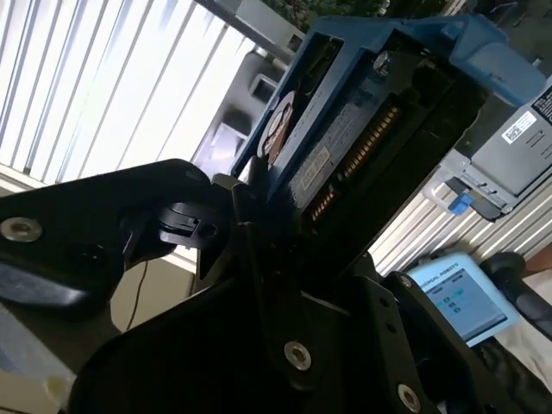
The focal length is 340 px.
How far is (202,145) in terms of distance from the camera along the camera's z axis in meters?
0.444

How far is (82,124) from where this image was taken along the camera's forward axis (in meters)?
0.428

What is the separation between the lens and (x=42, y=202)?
0.072 m

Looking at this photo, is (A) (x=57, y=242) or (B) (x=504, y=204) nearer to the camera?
(A) (x=57, y=242)

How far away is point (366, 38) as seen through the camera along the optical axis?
106 mm

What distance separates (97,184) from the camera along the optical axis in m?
0.085

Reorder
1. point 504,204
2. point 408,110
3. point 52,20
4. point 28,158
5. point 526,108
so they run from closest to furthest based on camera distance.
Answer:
point 408,110 → point 526,108 → point 504,204 → point 52,20 → point 28,158

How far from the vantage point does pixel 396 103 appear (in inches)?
3.44

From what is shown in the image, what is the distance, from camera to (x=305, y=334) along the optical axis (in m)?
0.071

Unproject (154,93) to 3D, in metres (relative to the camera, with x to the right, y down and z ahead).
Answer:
(-0.146, -0.137, 0.412)

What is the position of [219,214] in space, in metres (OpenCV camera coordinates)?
(-0.017, 0.002, 0.105)

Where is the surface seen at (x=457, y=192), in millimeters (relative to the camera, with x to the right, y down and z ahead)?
(173, -13, 322)

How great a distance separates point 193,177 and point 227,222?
1.8 centimetres

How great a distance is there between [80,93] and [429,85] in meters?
0.439

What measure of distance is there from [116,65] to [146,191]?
0.374 m

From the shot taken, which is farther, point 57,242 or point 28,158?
point 28,158

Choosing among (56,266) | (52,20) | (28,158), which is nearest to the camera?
(56,266)

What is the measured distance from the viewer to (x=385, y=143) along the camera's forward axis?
89 mm

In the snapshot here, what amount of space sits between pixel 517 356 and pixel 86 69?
1.067 meters

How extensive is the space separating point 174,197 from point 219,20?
346 mm

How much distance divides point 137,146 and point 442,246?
0.481 m

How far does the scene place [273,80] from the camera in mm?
403
